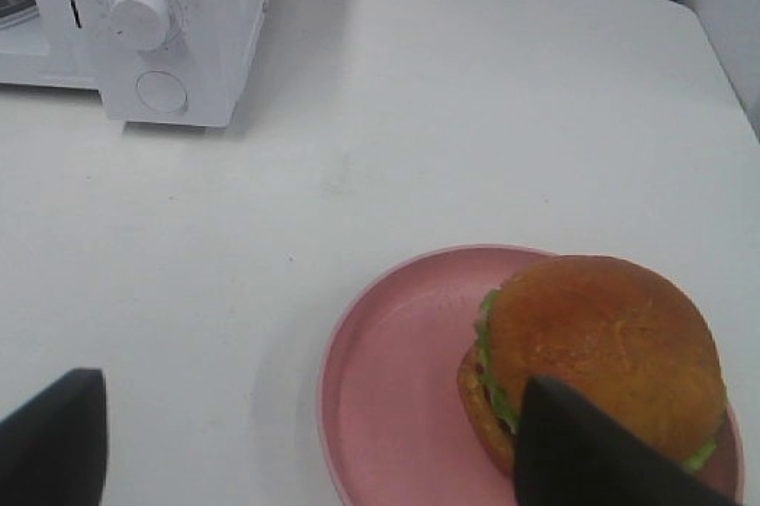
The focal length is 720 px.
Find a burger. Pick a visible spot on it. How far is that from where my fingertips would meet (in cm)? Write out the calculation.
Where the fingertips would meet: pixel (320, 424), depth ≈ 12.0 cm
Burger: pixel (595, 350), depth ≈ 29.5 cm
Forward = object depth − fingertip depth = 29.5 − 12.0 = 17.5 cm
Right of the fingertips ≈ 11.1 cm
Down from the fingertips ≈ 1.5 cm
Distance = √(forward² + right² + down²) = √(17.5² + 11.1² + 1.5²) = 20.8 cm
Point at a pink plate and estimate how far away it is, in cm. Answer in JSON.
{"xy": [401, 422], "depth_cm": 37.3}
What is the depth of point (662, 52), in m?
0.611
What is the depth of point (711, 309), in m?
0.433
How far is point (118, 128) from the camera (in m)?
0.552
